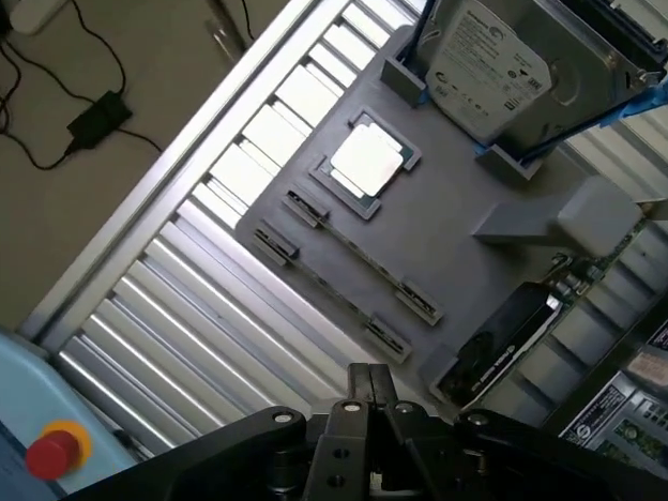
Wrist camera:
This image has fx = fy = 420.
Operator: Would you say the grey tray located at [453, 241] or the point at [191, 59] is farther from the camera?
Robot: The point at [191, 59] is the farther one.
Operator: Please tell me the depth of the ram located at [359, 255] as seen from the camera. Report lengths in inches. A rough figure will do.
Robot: Roughly 12 in from the viewpoint.
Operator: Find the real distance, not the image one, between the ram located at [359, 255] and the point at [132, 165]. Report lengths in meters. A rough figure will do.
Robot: Looks like 1.09 m.
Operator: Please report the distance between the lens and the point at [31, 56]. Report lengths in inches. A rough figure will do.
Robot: The depth is 47 in.
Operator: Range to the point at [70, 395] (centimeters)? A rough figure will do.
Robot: It's about 30 cm away.
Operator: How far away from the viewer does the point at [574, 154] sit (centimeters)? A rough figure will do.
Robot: I'd estimate 32 cm.
